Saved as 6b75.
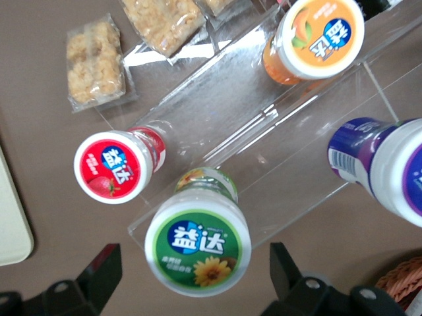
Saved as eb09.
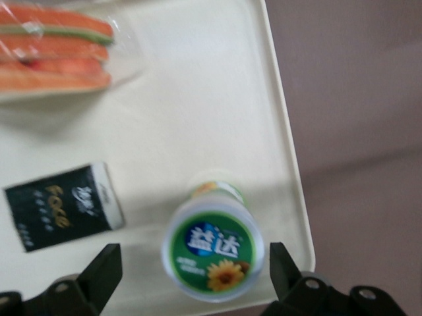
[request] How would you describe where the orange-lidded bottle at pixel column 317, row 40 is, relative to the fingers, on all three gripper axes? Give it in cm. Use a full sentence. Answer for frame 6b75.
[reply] To land the fingertips on the orange-lidded bottle at pixel column 317, row 40, translate the gripper 7.8cm to the right, 12.9cm up and 2.9cm forward.
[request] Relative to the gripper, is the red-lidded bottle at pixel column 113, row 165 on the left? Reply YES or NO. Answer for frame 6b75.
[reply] YES
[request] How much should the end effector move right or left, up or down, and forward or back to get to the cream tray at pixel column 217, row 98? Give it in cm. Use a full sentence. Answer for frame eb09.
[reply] Along the gripper's own axes, the cream tray at pixel column 217, row 98 is offset from the fingertips by 1.3cm to the right, 9.4cm up and 6.5cm forward.
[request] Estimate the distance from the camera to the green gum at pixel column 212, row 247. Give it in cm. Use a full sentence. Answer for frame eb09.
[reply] The distance between the camera and the green gum at pixel column 212, row 247 comes out to 13.0cm.
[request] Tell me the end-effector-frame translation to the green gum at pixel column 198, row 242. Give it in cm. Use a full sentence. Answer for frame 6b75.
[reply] I can touch the green gum at pixel column 198, row 242 with my fingertips by moving 0.2cm to the right, 1.5cm up and 2.7cm back.
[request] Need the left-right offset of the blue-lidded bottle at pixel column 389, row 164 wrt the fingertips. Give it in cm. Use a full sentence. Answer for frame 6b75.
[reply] Taken left-right from the claw, the blue-lidded bottle at pixel column 389, row 164 is located 9.6cm to the right.
